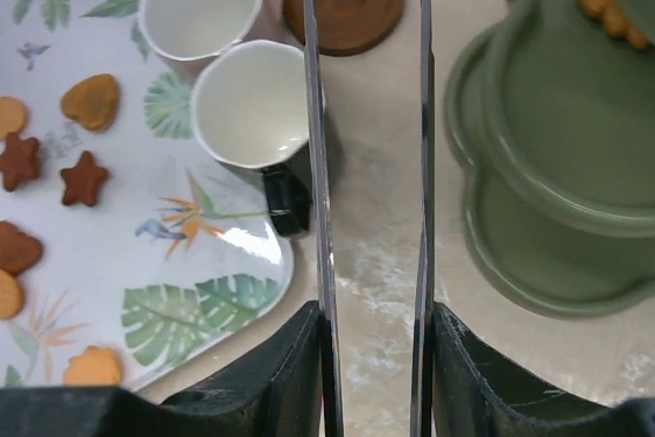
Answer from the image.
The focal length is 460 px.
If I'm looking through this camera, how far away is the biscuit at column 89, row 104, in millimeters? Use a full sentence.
From where the picture was taken, the biscuit at column 89, row 104 is about 392 mm away.
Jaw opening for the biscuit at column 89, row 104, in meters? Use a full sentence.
The width of the biscuit at column 89, row 104 is 0.046 m.
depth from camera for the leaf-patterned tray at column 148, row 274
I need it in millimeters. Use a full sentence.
The distance from the camera to the leaf-patterned tray at column 148, row 274 is 372 mm.
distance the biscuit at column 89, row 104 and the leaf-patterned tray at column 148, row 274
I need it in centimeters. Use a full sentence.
The real-world distance between the biscuit at column 89, row 104 and the leaf-patterned tray at column 148, row 274 is approximately 16.1 cm.
